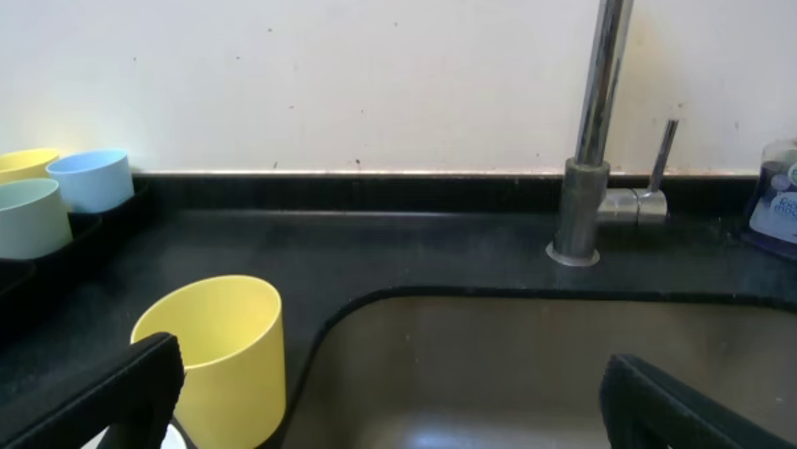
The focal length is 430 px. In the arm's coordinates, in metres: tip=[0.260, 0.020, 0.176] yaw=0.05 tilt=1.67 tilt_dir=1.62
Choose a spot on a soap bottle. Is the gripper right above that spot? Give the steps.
Soap bottle: pixel (791, 191)
Going straight down, the gripper lands: below the image
Error right in the image ≈ 0.292 m
Error up in the image ≈ 0.259 m
Image right, in the arm's axes = (cos(yaw), sin(yaw)) = (cos(0.05), sin(0.05)) = (0.999, 0.050)
Image up, in the arm's axes = (-sin(yaw), cos(yaw)) = (-0.050, 0.999)
Move = error right × image right + error up × image up = 0.292 × (0.999, 0.050) + 0.259 × (-0.050, 0.999) = (0.279, 0.273) m
New position = tip + move = (0.260, 0.020) + (0.279, 0.273) = (0.539, 0.293) m
Distance to move = √(0.279² + 0.273²) = 0.390 m
Lined up (within 0.02 m)? 0.390 ≥ 0.02, so no
